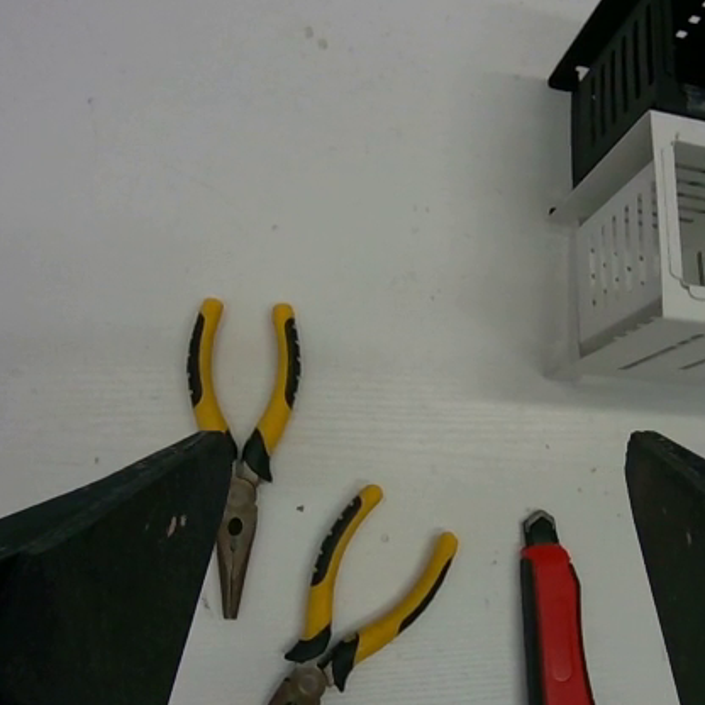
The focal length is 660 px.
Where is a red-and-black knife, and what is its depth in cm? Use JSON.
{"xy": [565, 658], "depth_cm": 35.7}
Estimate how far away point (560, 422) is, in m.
0.407
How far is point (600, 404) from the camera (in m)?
0.418
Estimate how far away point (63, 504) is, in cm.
10.0
